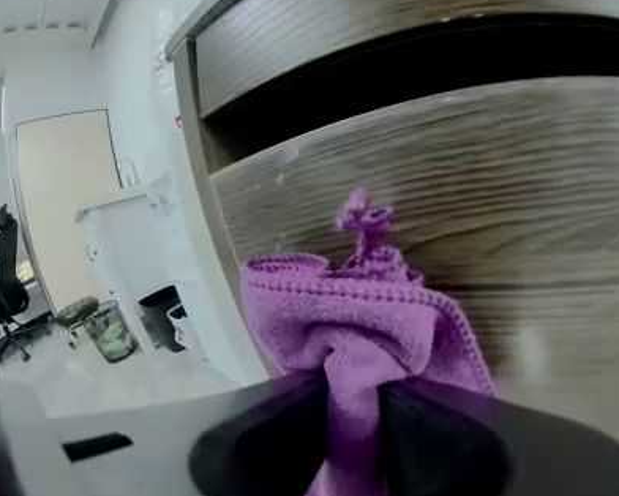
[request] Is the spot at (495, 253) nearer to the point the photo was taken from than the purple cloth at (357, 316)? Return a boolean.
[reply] True
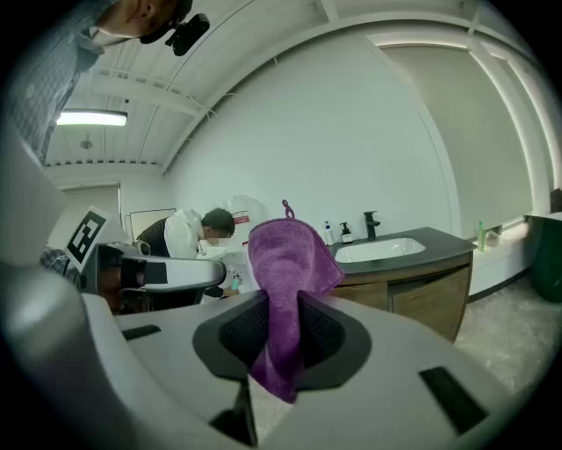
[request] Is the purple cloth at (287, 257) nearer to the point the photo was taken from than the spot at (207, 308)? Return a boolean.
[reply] False
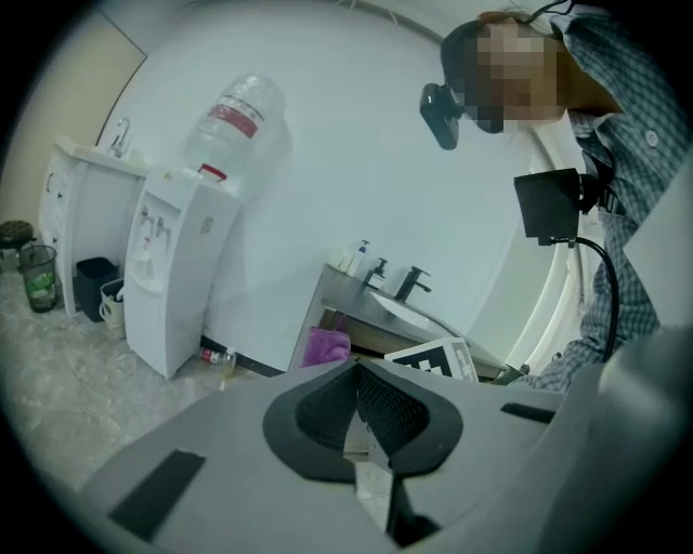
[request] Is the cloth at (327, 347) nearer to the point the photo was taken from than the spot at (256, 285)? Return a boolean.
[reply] True
